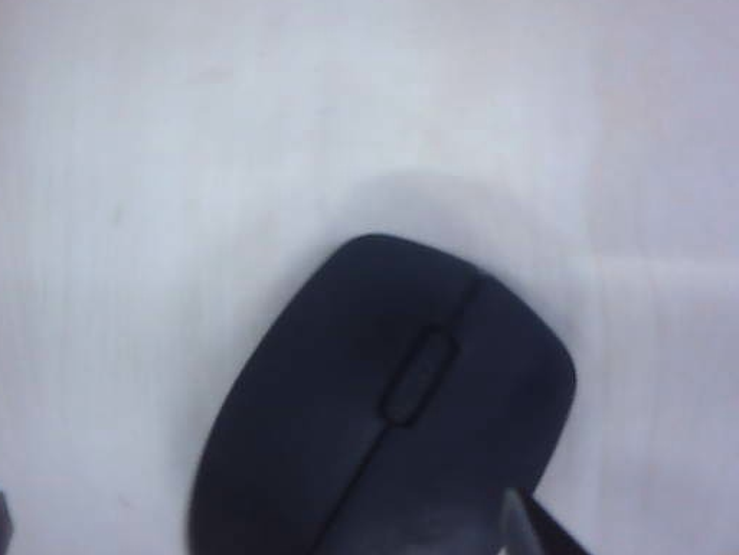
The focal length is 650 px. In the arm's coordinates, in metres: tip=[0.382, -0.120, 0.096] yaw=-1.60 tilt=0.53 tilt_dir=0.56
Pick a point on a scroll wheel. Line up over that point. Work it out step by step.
Scroll wheel: pixel (412, 378)
Going straight down, the gripper lands at: (317, 425)
Offset right in the image ≈ 0.018 m
Offset up in the image ≈ 0.011 m
Image right, in the arm's axes = (cos(yaw), sin(yaw)) = (cos(-1.60), sin(-1.60)) = (-0.029, -1.000)
Image up, in the arm's axes = (-sin(yaw), cos(yaw)) = (1.000, -0.029)
Move = offset right · image right + offset up · image up = 0.018 · (-0.029, -1.000) + 0.011 · (1.000, -0.029) = (0.010, -0.018) m
Goal = tip + move = (0.382, -0.120) + (0.010, -0.018) = (0.392, -0.138) m
Distance to move = √(0.010² + (-0.018)²) = 0.021 m
Already lined up (within 0.02 m)? 0.021 ≥ 0.02, so no
